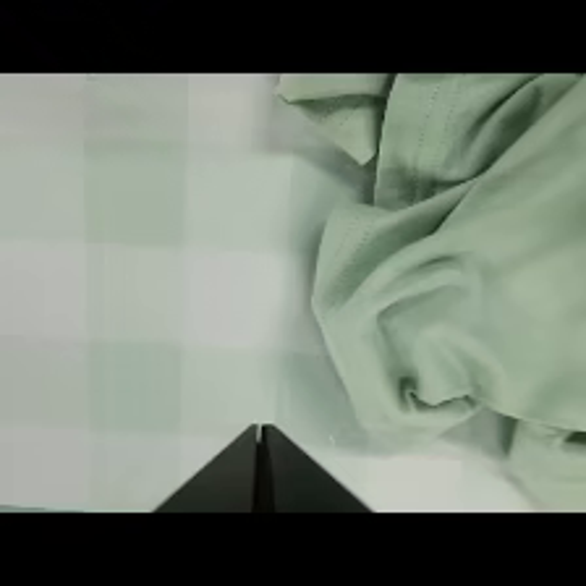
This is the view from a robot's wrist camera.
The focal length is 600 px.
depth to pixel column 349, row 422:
26.2 cm
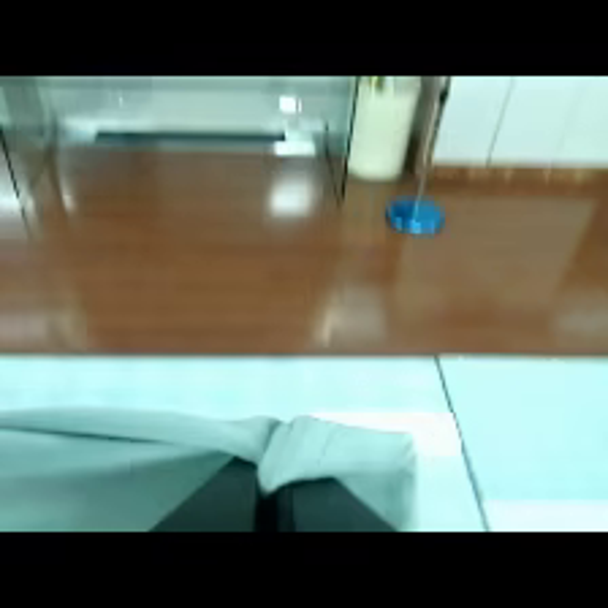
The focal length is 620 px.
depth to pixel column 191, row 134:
144.7 cm
